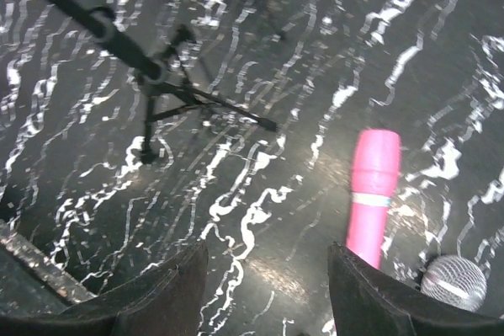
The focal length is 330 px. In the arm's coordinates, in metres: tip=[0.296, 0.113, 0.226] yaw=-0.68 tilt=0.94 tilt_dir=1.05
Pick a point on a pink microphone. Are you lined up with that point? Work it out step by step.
Pink microphone: pixel (376, 160)
Going straight down, the gripper lands at: (309, 235)
Gap right in the image ≈ 0.066 m
Gap up in the image ≈ 0.071 m
Image right, in the arm's axes = (cos(yaw), sin(yaw)) = (cos(-0.68), sin(-0.68)) = (0.778, -0.629)
Image up, in the arm's axes = (-sin(yaw), cos(yaw)) = (0.629, 0.778)
Move = gap right × image right + gap up × image up = 0.066 × (0.778, -0.629) + 0.071 × (0.629, 0.778) = (0.096, 0.014) m
New position = tip + move = (0.296, 0.113) + (0.096, 0.014) = (0.392, 0.127) m
Length of the move = √(0.096² + 0.014²) = 0.097 m
Lined up (within 0.02 m)? 0.097 ≥ 0.02, so no
